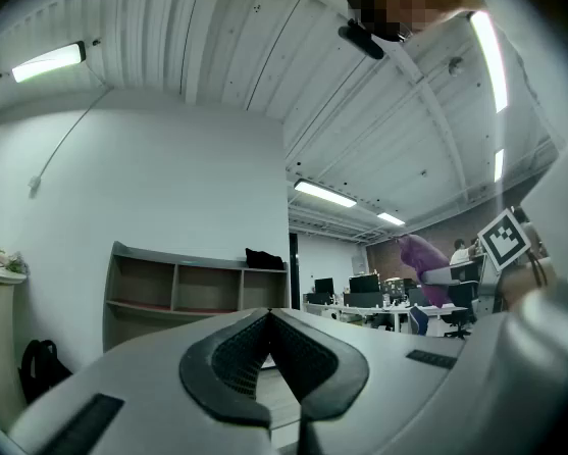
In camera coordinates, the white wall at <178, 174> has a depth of 33.1 inches.
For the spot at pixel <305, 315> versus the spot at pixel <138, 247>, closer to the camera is the spot at pixel <305, 315>.
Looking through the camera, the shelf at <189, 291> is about 26.2 inches away.
